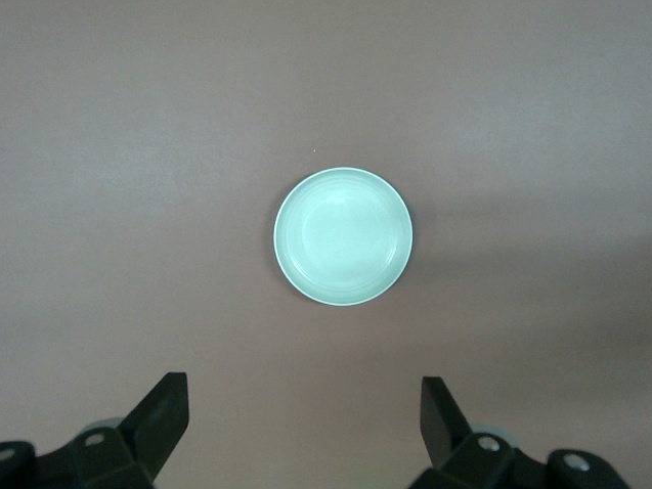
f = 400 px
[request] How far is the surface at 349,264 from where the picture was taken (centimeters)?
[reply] Close to 54.6 centimeters.
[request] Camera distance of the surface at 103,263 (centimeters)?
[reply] Approximately 54.7 centimeters.
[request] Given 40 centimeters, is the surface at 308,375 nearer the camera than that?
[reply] No.
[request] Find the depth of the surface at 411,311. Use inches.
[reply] It's about 22.0 inches away.
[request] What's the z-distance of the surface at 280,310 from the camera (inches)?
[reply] Its depth is about 22.0 inches.
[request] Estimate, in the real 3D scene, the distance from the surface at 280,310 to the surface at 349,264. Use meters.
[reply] Around 0.117 meters.
